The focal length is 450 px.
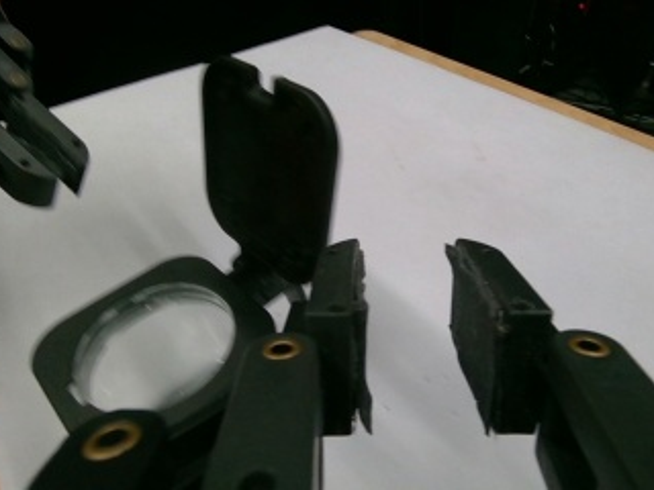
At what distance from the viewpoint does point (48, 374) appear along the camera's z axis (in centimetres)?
16.3

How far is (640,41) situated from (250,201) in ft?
5.906

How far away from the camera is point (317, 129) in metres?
0.142

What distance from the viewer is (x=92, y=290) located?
0.988 ft

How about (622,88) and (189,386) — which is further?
(622,88)

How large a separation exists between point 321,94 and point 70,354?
1.257 ft

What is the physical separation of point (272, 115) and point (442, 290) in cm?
17.4

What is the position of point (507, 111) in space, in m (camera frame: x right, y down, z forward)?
(0.186, -0.138, 0.439)

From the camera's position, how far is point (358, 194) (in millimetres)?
355

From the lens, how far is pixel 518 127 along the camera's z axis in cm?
41.5

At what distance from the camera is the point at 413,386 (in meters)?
0.234

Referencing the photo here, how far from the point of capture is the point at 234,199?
7.23 inches

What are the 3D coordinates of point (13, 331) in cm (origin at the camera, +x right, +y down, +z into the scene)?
(-18.6, 5.2, 28.3)

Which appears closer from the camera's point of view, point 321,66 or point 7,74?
point 7,74

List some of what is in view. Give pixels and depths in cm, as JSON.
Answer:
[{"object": "lid", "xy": [268, 164], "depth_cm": 16.2}]

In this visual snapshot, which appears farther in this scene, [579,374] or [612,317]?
[612,317]

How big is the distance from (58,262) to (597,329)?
35.4cm

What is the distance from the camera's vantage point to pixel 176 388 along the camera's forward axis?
0.247 m
